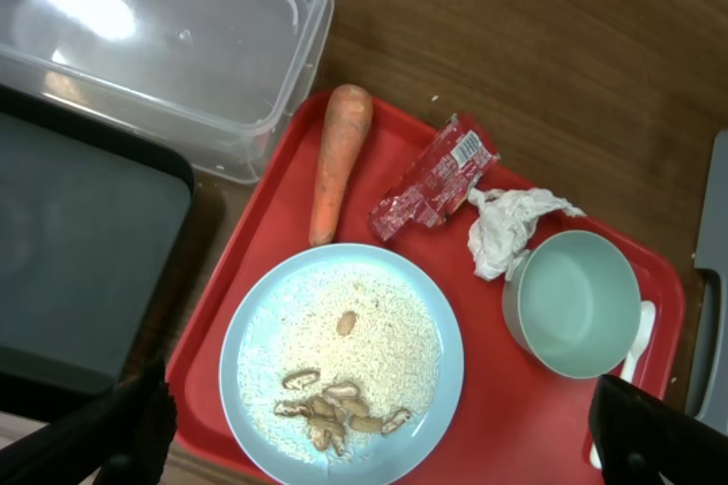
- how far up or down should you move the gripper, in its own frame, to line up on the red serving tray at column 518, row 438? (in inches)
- Down 9.6 inches
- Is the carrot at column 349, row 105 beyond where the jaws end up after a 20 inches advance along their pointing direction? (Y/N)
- N
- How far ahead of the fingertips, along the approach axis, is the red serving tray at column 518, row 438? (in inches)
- 7.6 inches
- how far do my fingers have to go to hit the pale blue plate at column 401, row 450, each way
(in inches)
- Right 0.6 inches, down 8.8 inches, forward 6.5 inches
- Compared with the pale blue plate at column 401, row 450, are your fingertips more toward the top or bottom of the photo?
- Top
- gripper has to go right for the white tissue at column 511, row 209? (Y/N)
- Y
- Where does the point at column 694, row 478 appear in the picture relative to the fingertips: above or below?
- Below
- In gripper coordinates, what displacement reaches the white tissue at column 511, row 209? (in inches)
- Right 4.3 inches, down 2.5 inches, forward 10.6 inches
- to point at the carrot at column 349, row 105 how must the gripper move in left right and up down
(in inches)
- Left 1.0 inches, up 0.8 inches
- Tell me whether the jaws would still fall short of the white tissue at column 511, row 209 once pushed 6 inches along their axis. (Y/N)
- Y
